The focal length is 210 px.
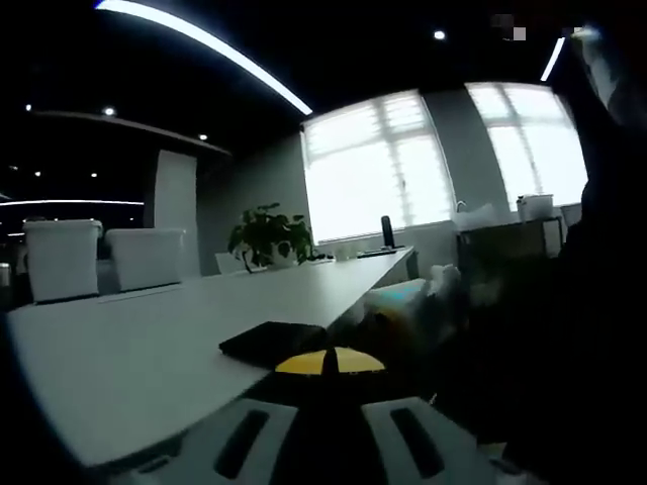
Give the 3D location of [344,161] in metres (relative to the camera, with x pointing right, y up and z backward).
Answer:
(0.179, 1.071, -2.579)

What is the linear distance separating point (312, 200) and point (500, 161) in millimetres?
2482

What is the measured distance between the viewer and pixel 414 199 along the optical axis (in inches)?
88.53

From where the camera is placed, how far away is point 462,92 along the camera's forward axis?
185.6 cm

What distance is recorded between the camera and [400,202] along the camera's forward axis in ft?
7.603

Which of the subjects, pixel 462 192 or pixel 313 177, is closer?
pixel 462 192

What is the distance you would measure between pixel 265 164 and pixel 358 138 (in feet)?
4.791

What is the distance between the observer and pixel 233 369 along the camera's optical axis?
0.092m

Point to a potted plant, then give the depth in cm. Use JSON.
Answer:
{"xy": [268, 237], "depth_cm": 96.6}

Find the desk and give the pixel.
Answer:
(152, 343)

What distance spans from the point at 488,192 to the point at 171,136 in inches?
163.77

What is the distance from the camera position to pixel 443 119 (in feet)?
6.631

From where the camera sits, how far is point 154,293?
17.70 inches

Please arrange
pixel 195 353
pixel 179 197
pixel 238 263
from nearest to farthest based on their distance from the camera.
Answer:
pixel 195 353 → pixel 238 263 → pixel 179 197

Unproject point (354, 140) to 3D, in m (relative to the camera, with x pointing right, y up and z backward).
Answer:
(0.312, 1.344, -2.518)

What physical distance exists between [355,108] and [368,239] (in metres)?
1.818

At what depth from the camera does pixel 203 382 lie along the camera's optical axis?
7.5 cm

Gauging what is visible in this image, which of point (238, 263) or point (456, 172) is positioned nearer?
point (238, 263)

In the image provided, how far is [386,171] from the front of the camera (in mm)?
2371

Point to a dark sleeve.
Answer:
(596,303)
